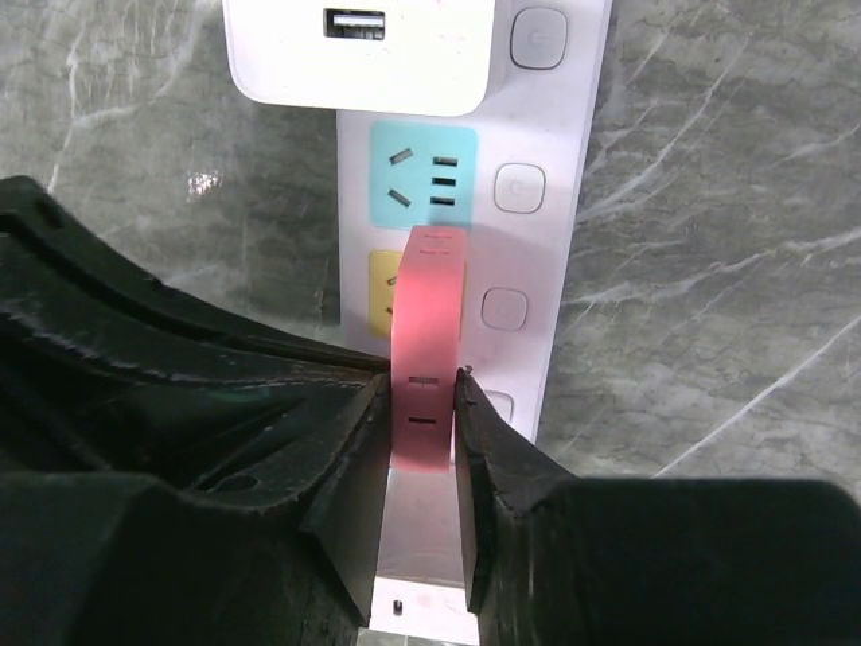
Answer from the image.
> Rotating the picture 90 degrees counterclockwise, which would sit farther left, the pink adapter block located at 432,272 or the white charger plug located at 401,57?
the white charger plug
> Scanning the photo from top to bottom, do you reach the pink adapter block located at 432,272 after the white charger plug located at 401,57?
yes
